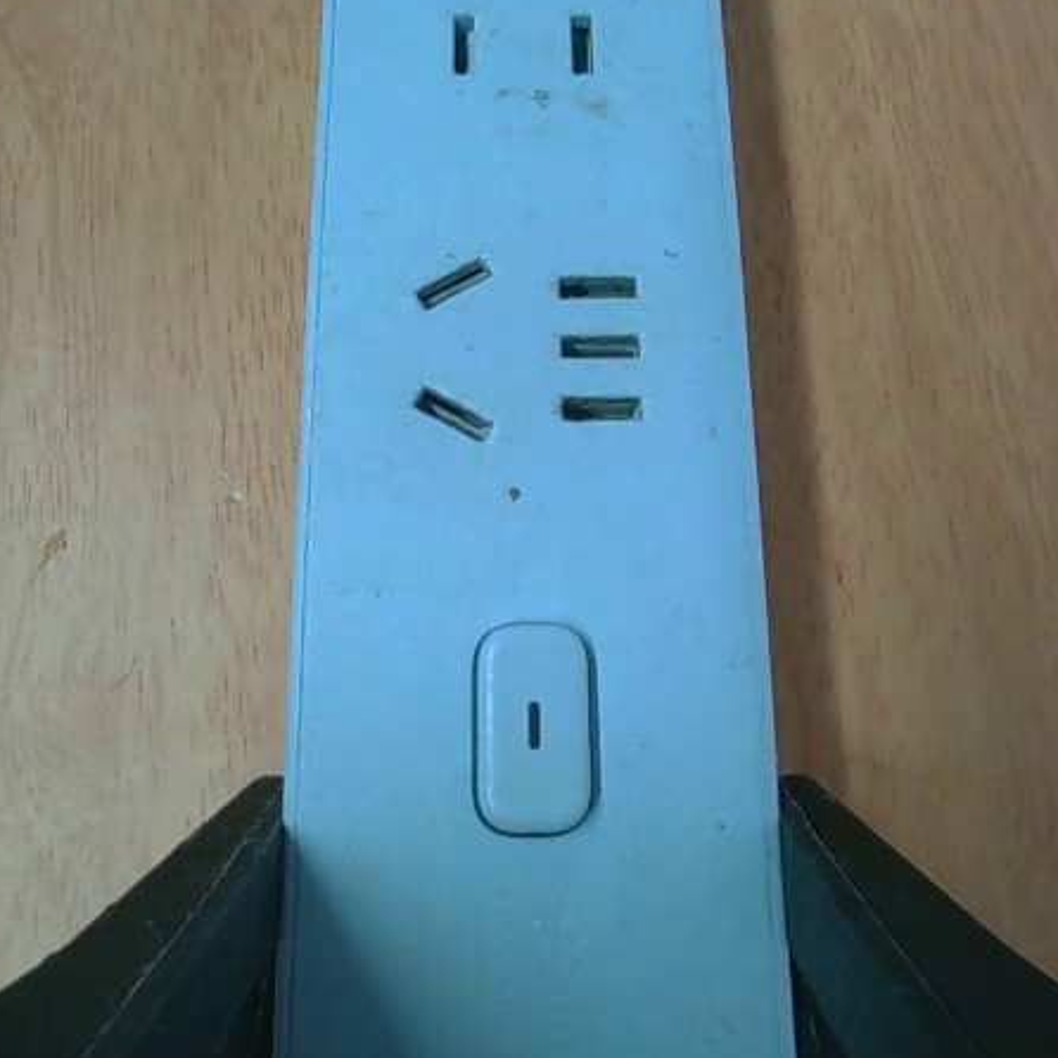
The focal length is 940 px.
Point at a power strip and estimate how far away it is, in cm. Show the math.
Position in the image: (534, 798)
Edge pixels: (302, 502), (755, 502)
Apparent size = 755 - 302 = 453 px
Real size ~ 4.2 cm
Depth = focal length * real size / apparent size = 940 * 4.2 / 453 = 8.7 cm
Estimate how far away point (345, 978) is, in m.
0.077
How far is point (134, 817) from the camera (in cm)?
10.6
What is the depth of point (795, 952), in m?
0.079
